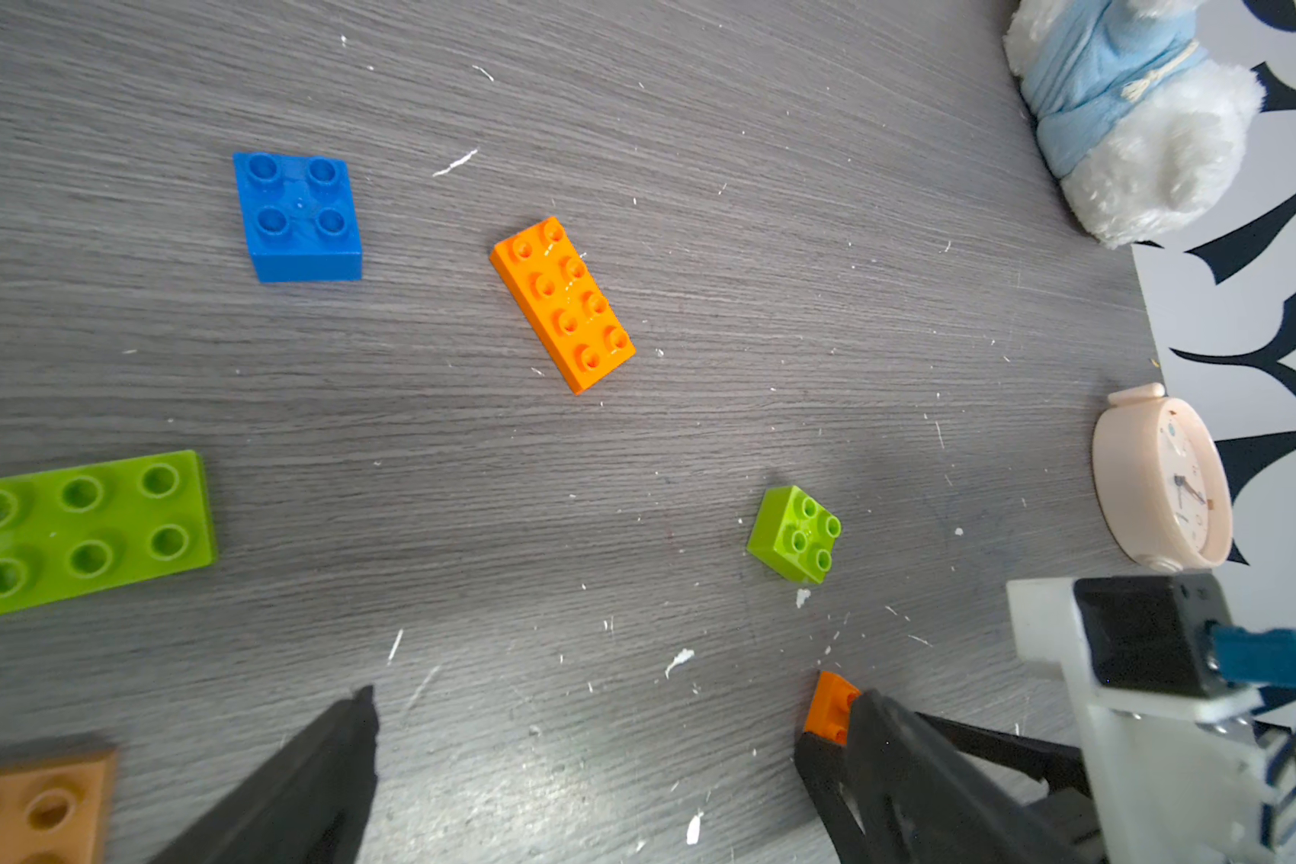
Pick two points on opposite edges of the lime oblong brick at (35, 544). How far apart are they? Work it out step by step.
True span ≈ 3.1 cm
Edge pixels: (23, 474), (45, 603)
Span in the image = sqrt((45 - 23)^2 + (603 - 474)^2) = 131 px
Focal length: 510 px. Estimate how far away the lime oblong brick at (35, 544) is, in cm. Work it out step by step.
Depth = focal length * true span / span in the image = 510 * 3.1 / 131 = 12.1 cm
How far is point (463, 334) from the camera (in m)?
0.198
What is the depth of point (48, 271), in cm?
14.7
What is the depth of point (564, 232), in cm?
21.1
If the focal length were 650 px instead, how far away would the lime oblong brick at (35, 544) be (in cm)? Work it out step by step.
Depth = focal length * true span / span in the image = 650 * 3.1 / 131 = 15.4 cm
